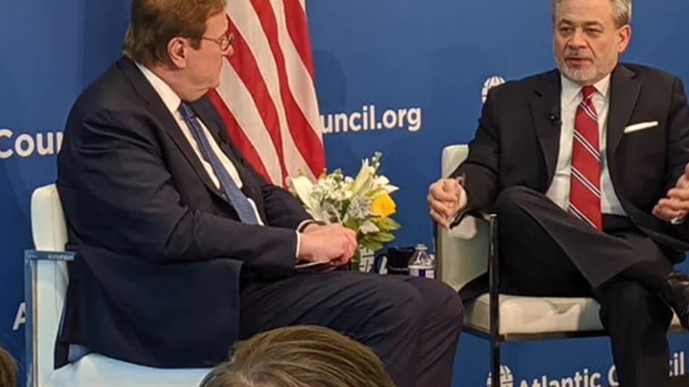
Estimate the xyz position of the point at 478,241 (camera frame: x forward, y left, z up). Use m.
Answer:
(8.79, -0.43, -0.15)

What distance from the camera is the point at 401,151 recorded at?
970 cm

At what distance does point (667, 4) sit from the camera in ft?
34.8

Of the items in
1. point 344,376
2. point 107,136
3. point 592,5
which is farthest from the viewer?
point 592,5

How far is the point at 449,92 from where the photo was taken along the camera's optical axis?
983 centimetres

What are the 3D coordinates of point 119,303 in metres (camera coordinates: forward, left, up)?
(6.97, 0.56, -0.28)

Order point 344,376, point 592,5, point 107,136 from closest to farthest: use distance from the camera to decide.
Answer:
1. point 344,376
2. point 107,136
3. point 592,5

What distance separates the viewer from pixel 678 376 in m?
11.0

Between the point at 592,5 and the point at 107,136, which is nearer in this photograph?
the point at 107,136

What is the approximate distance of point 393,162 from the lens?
9679 millimetres

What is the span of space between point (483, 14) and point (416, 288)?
2.69 metres

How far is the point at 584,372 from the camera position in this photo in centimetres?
1073

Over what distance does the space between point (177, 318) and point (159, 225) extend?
26 cm

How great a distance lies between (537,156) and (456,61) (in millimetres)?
1193

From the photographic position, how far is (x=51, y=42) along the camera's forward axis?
803 cm

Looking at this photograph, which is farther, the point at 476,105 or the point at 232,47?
the point at 476,105

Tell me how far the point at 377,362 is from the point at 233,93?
4.96 meters

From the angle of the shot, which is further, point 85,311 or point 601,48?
point 601,48

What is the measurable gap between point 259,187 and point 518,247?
0.97 m

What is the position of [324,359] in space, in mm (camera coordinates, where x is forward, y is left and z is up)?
(3329, 24, -199)

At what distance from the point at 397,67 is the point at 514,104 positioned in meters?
0.86

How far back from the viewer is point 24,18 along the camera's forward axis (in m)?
7.91

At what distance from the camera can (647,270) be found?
8.06m
